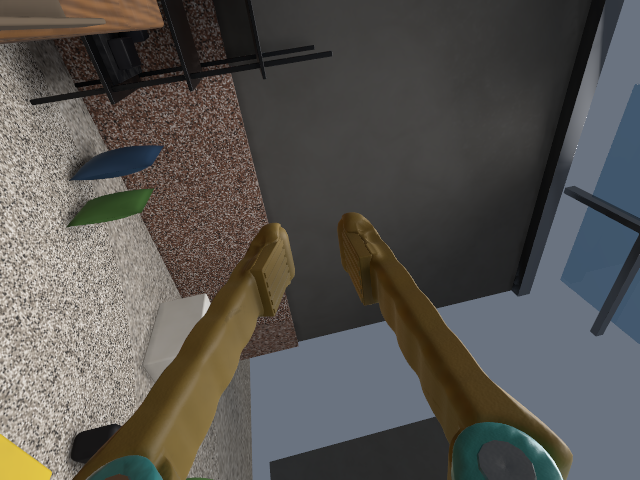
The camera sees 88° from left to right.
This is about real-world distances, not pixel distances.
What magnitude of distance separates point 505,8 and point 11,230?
9.973 ft

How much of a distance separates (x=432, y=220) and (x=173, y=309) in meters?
2.326

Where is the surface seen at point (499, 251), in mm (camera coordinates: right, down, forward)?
(1891, 121, 3504)

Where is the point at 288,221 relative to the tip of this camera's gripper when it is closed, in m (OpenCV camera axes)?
(-0.264, -0.160, 2.639)

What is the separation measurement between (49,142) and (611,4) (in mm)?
3544

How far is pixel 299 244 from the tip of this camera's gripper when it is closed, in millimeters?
2794

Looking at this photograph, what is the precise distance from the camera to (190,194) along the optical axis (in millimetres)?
2462

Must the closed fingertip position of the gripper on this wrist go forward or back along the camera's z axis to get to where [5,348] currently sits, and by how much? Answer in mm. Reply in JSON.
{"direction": "forward", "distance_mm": 980}

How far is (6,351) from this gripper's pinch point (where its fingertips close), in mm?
1516

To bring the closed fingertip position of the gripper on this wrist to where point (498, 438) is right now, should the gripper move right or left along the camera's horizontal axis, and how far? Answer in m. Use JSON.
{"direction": "right", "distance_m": 0.037}

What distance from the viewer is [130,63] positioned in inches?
63.59

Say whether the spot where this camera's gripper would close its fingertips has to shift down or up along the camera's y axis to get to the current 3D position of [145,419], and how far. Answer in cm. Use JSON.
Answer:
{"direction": "down", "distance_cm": 4.2}

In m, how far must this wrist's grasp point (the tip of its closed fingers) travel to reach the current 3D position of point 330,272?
3.052

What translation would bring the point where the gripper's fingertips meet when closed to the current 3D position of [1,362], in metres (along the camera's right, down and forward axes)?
(-1.081, 0.413, 0.954)

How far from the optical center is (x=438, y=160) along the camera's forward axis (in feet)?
9.109

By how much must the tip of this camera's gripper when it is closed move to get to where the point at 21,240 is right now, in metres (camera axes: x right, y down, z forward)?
(-1.188, -0.001, 1.150)

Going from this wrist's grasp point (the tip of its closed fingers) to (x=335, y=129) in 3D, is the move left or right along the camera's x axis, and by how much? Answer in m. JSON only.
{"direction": "right", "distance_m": 0.117}

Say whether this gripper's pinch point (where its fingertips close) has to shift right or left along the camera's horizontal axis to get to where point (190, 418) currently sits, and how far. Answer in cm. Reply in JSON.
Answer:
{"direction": "left", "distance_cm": 3.3}

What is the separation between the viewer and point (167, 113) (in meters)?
2.142

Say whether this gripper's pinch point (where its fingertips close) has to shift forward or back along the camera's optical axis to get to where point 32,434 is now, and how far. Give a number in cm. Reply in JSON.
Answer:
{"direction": "forward", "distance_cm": 101.3}
